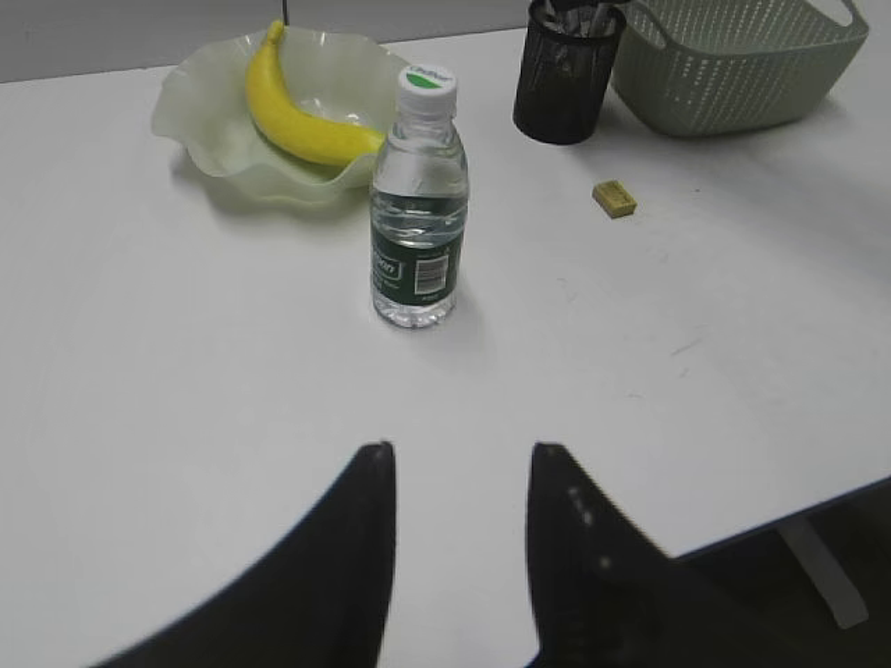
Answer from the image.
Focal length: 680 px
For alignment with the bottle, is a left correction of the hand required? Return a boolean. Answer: True
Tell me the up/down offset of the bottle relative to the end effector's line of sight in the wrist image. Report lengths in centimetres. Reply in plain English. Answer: Target offset 0.3 cm up.
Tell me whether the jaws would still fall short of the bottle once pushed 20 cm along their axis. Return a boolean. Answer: True
